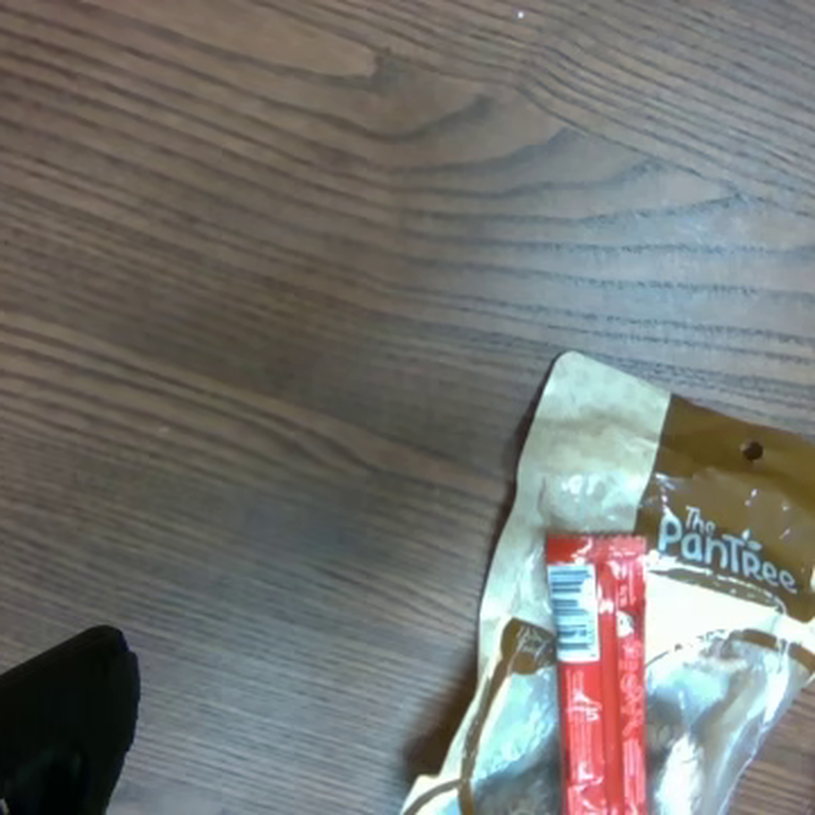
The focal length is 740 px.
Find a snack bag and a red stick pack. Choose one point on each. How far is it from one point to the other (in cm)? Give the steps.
Snack bag: pixel (775, 528), depth ~ 25.7 cm
Red stick pack: pixel (594, 562), depth ~ 24.4 cm
Gap across the image ~ 6.5 cm
Depth gap = 25.7 - 24.4 = 1.3 cm
Straight-line distance = sqrt(gap across the image**2 + depth gap**2) = sqrt(6.5**2 + 1.3**2) = 6.6 cm
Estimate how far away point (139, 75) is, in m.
0.240
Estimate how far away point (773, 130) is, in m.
0.255
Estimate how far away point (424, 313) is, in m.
0.258
